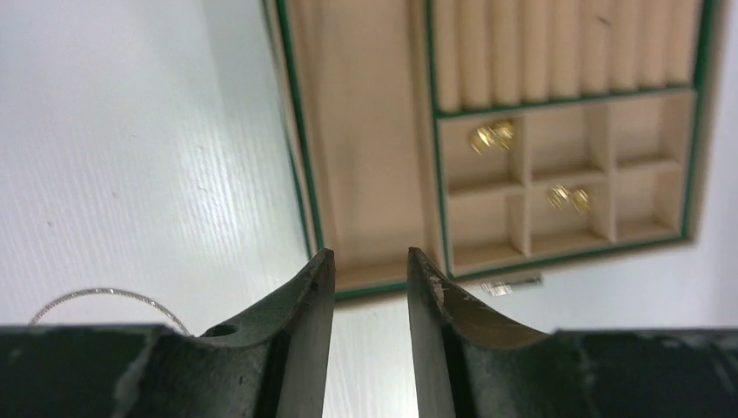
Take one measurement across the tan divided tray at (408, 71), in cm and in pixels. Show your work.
True span ≈ 22.1 cm
Opposite edges: (291, 148), (697, 148)
Span in the image = 697 - 291 = 406 px
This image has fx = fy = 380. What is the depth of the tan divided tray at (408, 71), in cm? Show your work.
Depth = focal length · true span / span in the image = 380 · 22.1 / 406 = 20.7 cm
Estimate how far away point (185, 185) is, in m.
0.233
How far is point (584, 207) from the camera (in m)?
0.223
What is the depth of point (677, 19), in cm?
19.0
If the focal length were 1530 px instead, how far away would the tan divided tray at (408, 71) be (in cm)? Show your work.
Depth = focal length · true span / span in the image = 1530 · 22.1 / 406 = 83.3 cm
